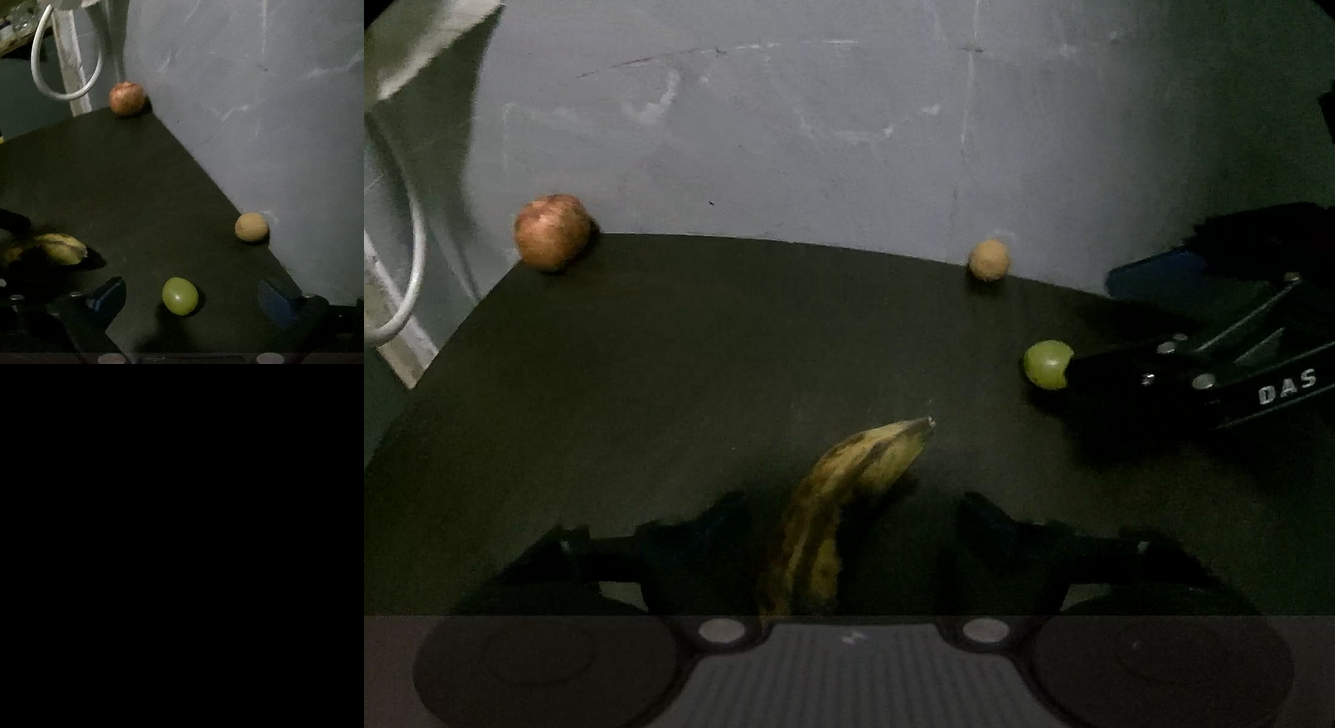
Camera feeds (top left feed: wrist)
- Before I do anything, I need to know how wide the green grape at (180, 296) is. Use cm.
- 2.7 cm
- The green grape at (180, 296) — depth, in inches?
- 7.2 in
